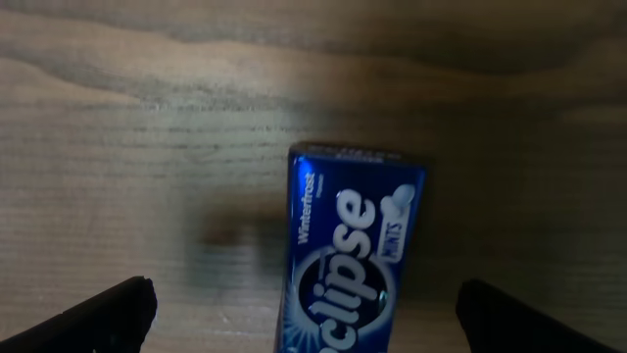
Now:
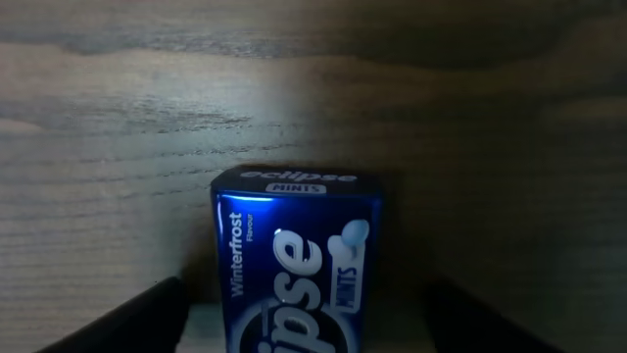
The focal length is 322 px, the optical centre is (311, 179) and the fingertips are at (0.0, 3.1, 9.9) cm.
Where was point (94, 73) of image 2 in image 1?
[190, 57]
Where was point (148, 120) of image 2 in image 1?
[229, 99]
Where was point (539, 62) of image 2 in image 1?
[558, 72]
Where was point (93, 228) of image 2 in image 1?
[170, 188]
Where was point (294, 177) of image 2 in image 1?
[353, 152]
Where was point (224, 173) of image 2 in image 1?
[293, 145]
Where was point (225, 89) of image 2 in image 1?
[297, 78]
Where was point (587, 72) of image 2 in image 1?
[596, 83]
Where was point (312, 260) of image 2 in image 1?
[366, 216]
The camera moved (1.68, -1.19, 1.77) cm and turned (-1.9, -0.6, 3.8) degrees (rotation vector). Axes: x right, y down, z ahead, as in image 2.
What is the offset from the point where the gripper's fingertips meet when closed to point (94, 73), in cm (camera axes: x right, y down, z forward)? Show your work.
Same point in image 1: (190, 57)
Lens distortion: small
Without the rotation = (190, 57) rotated by (1.9, 0.6, -3.8) degrees = (184, 53)
Shift in x = 184 - 94 = 90 px
Pixels from centre = 184 - 311 = -127 px
Depth = (focal length × move right - pixels from centre × move ahead) / shift = (322 × 1.68 - (-127) × 1.77) / 90 = (540.96 - (-224.79)) / 90 = 765.75 / 90 = 8.5 cm
Right of the camera = (x - centre x) × depth / focal length = (94 - 311) × 8.5 / 322 = -5.7 cm
Down from the camera = (y - centre y) × depth / focal length = (73 - 179) × 8.5 / 322 = -2.8 cm
Offset = (right, down, depth) - fingertips = (-5.7, -2.8, 8.5) - (0.0, 3.1, 9.9) = (-5.7, -5.9, -1.4) cm
Between the fingers? no
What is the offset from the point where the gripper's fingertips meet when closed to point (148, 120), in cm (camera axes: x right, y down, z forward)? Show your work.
Same point in image 1: (229, 99)
Lens distortion: small
Without the rotation = (229, 99) rotated by (1.9, 0.6, -3.8) degrees = (226, 93)
Shift in x = 226 - 148 = 78 px
Pixels from centre = 226 - 311 = -85 px
Depth = (focal length × move right - pixels from centre × move ahead) / shift = (322 × 1.68 - (-85) × 1.77) / 78 = (540.96 - (-150.45)) / 78 = 691.41 / 78 = 8.9 cm
Right of the camera = (x - centre x) × depth / focal length = (148 - 311) × 8.9 / 322 = -4.5 cm
Down from the camera = (y - centre y) × depth / focal length = (120 - 179) × 8.9 / 322 = -1.6 cm
Offset = (right, down, depth) - fingertips = (-4.5, -1.6, 8.9) - (0.0, 3.1, 9.9) = (-4.5, -4.7, -1.0) cm
Between the fingers? no
